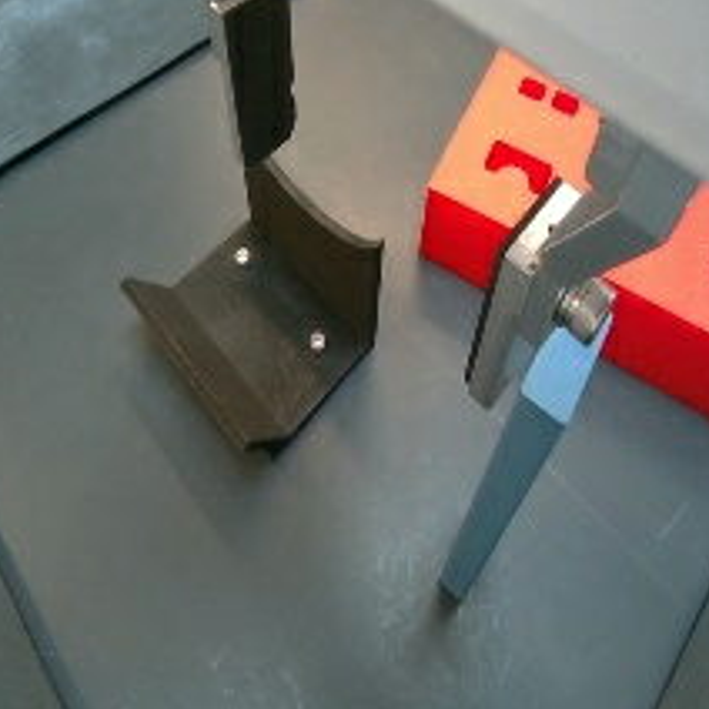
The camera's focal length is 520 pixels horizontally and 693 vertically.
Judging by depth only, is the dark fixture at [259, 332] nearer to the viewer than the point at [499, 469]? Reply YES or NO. NO
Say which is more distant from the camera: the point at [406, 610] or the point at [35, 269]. the point at [35, 269]
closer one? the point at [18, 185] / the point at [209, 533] the point at [209, 533]
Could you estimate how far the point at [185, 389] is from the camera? approximately 12.8 inches
